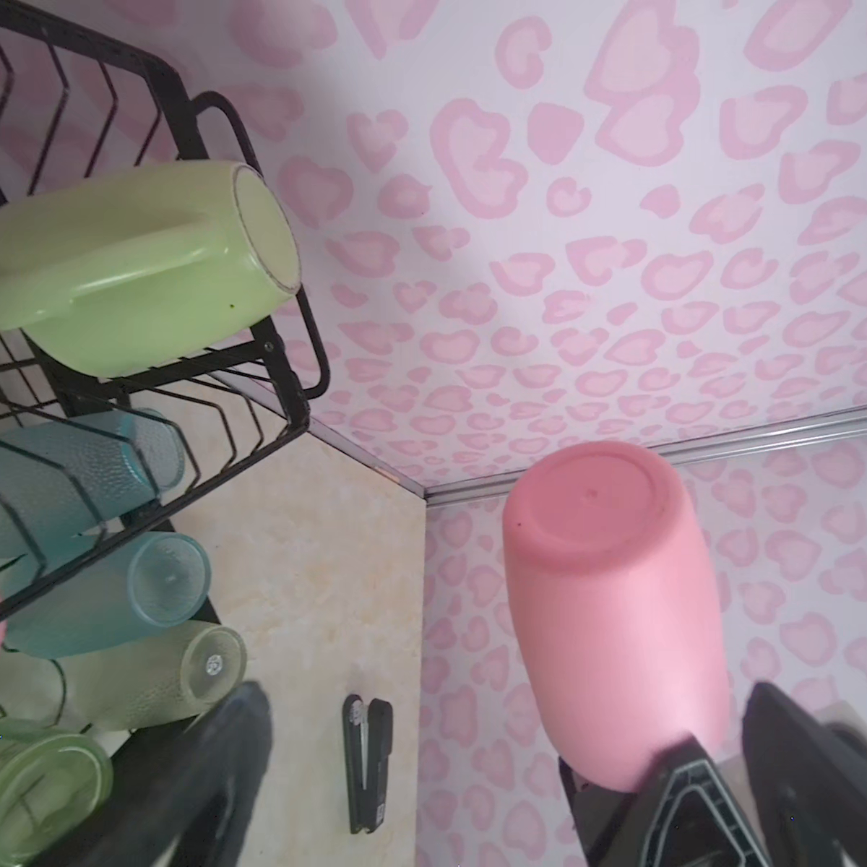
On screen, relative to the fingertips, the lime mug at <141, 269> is higher.
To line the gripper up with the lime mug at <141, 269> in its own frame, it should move 14 centimeters left and 6 centimeters up.
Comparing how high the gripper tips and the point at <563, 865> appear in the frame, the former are higher.
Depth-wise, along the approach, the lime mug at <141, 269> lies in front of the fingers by 14 centimeters.
